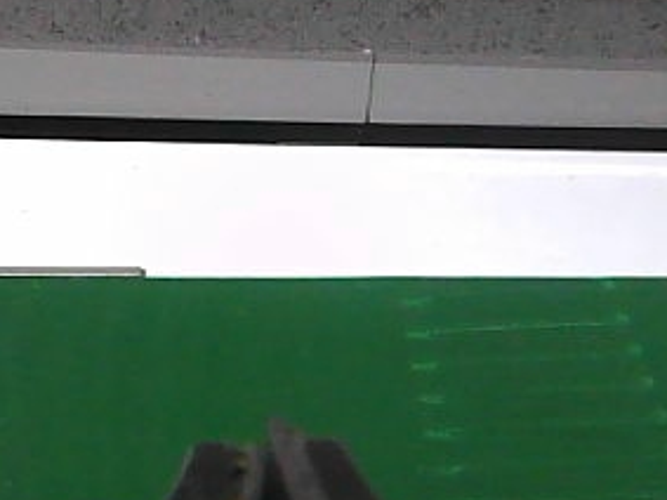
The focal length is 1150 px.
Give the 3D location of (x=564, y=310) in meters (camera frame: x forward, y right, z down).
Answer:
(0.417, 0.082, 0.021)

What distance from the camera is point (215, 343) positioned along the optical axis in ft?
1.280

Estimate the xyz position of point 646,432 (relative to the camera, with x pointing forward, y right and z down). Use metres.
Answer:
(0.375, 0.099, 0.058)

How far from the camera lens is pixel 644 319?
1.364ft

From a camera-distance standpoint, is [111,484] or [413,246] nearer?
[111,484]

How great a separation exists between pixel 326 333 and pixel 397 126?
23.5 cm

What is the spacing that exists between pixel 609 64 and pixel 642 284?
191 millimetres

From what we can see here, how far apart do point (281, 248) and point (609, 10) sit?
193mm

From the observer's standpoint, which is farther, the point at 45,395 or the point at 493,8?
the point at 493,8

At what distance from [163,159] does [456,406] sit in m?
0.264

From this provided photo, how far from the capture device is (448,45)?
572 mm

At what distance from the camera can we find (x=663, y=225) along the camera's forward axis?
571mm

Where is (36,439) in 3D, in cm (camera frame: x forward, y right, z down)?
(35.1, -9.2, 5.9)

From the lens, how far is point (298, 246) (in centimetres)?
54.0

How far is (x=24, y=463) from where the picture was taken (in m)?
0.345

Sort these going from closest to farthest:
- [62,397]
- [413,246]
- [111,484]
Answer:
[111,484], [62,397], [413,246]

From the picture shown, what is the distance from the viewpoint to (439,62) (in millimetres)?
581

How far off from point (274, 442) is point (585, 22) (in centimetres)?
47.8

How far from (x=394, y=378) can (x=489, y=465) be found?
0.044 metres

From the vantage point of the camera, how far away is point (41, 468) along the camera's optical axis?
0.344 meters

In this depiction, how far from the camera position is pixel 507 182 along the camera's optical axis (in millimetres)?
590

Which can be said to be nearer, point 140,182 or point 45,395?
point 45,395

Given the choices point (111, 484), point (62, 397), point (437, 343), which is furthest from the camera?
point (437, 343)
